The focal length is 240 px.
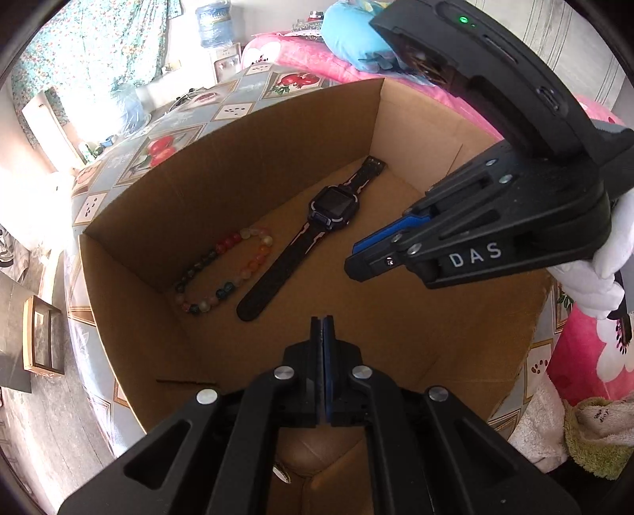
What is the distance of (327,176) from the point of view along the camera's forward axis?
0.747ft

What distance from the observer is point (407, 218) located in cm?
12.4

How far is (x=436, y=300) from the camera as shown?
0.583 ft

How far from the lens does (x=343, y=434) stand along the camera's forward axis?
0.448 feet

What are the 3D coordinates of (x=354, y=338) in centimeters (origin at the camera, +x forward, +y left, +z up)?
(16.5, -2.6, -5.0)

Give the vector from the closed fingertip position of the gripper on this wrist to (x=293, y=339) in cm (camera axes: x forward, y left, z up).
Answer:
(3.4, 1.7, -1.6)

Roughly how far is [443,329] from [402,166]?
16.2 centimetres

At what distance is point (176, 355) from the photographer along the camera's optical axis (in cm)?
12.4

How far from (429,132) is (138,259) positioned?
9.97 inches

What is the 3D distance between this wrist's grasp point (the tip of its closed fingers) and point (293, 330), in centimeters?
4.1

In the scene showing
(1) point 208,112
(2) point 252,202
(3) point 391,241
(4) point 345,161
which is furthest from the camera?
(1) point 208,112

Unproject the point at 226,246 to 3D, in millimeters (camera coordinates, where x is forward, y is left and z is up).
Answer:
(192, 75, 17)

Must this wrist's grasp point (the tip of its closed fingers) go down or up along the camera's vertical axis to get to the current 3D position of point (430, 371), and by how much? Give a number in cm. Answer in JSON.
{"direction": "down", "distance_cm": 4.0}

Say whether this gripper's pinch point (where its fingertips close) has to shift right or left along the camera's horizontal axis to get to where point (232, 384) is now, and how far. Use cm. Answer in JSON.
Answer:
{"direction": "left", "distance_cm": 5.8}

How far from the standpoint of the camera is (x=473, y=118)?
281 mm

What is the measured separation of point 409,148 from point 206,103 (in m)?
0.35

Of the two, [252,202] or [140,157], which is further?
[140,157]

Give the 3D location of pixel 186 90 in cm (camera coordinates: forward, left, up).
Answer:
(123.4, 94.7, 128.0)

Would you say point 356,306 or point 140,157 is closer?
point 356,306

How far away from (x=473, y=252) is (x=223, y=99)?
1.452 feet

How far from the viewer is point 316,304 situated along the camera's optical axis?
0.576ft

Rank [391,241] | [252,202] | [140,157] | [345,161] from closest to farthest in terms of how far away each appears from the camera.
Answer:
1. [391,241]
2. [252,202]
3. [345,161]
4. [140,157]

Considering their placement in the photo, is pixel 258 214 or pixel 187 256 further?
pixel 258 214

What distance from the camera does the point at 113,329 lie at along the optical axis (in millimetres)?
77

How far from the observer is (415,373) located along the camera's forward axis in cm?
15.4

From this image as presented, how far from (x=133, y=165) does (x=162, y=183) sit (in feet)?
0.80

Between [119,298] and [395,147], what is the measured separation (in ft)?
0.85
